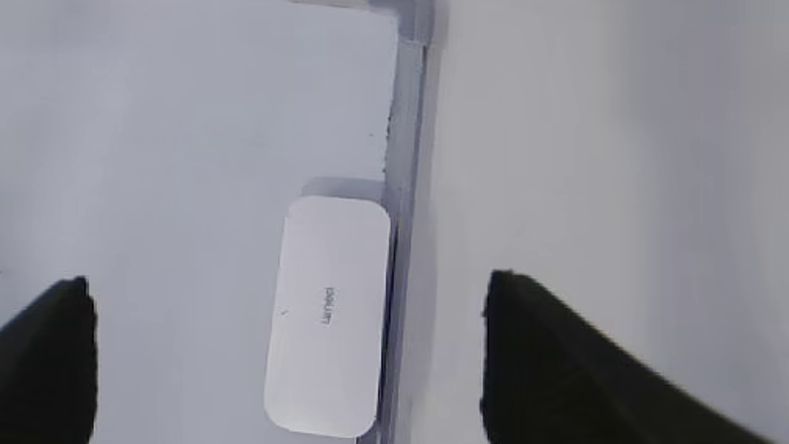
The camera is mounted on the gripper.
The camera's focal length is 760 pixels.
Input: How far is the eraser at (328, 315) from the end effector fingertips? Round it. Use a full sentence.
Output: Measured at the fingertips, my distance to the eraser at (328, 315) is 31cm.
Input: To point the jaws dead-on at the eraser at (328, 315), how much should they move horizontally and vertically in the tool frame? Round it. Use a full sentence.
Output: In gripper coordinates, pointing the fingers straight at the eraser at (328, 315) calls for a shift of 3cm right and 18cm down.
